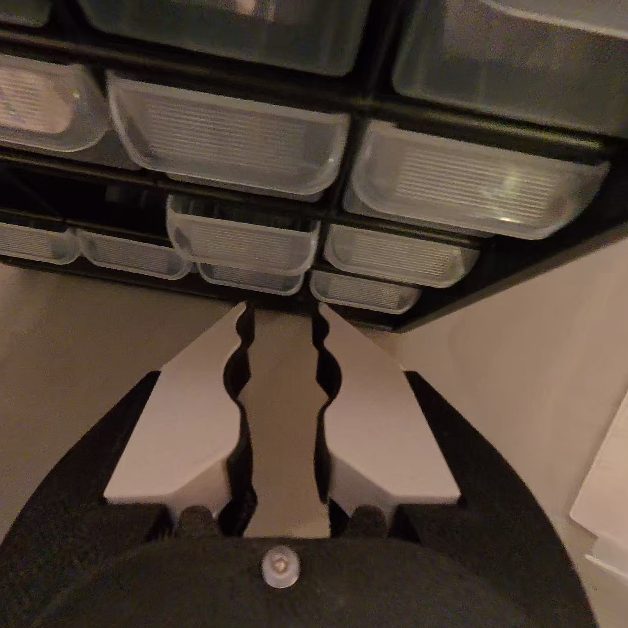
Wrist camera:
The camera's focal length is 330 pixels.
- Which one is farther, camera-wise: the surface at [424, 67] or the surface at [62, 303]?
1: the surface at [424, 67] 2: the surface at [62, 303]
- 2
